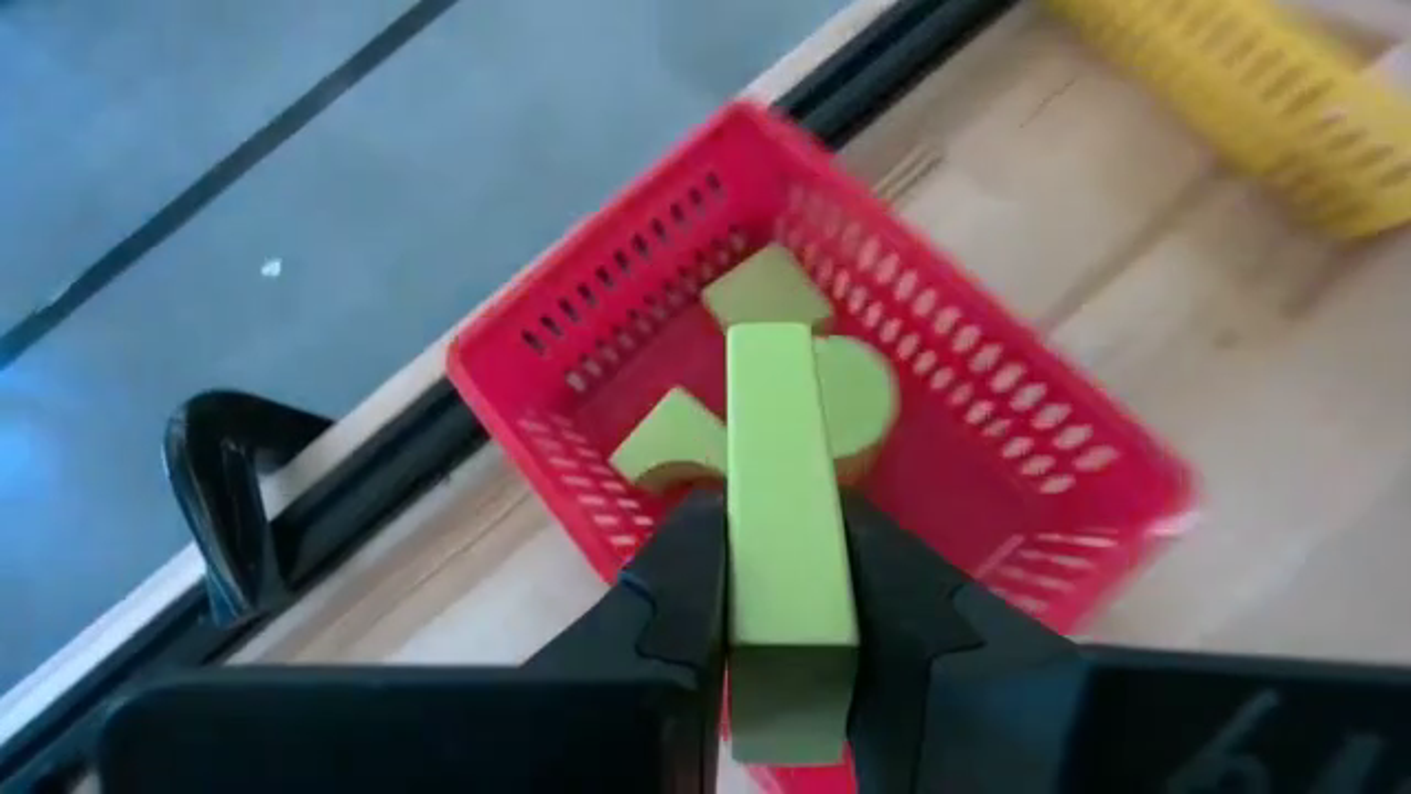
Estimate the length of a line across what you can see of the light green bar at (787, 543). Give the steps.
Real size ~ 1.4 cm
Endpoints: (728, 545), (845, 543)
Apparent size = sqrt((845 - 728)**2 + (545 - 543)**2) = 117 px
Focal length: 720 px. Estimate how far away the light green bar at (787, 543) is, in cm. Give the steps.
Depth = focal length * real size / apparent size = 720 * 1.4 / 117 = 8.6 cm
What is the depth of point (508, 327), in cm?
19.8
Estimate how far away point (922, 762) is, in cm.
6.5
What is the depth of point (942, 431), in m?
0.216
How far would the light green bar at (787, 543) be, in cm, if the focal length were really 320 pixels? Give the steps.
Depth = focal length * real size / apparent size = 320 * 1.4 / 117 = 3.8 cm
